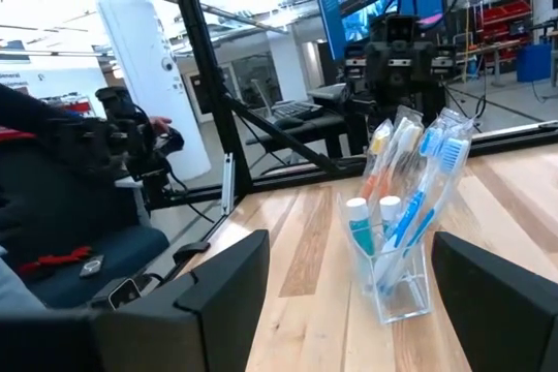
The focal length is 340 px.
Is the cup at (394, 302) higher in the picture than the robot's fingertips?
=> no
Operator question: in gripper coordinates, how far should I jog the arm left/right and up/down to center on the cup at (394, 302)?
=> 3 in to the right / 7 in down
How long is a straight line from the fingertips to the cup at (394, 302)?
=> 11 in
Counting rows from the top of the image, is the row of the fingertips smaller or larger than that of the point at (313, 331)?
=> smaller
